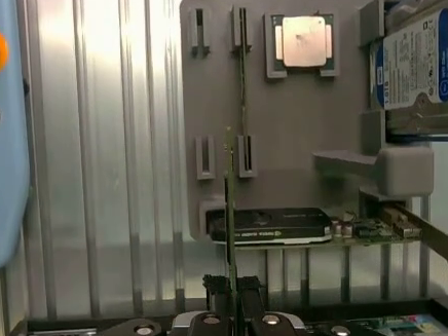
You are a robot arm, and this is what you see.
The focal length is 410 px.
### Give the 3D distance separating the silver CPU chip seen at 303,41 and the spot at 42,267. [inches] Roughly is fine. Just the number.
12

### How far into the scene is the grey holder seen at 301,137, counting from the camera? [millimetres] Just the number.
367

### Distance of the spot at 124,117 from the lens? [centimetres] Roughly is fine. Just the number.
36

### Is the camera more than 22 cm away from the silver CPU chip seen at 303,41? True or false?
True

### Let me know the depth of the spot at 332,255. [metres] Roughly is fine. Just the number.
0.39

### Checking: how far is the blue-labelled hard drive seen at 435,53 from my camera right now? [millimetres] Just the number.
266

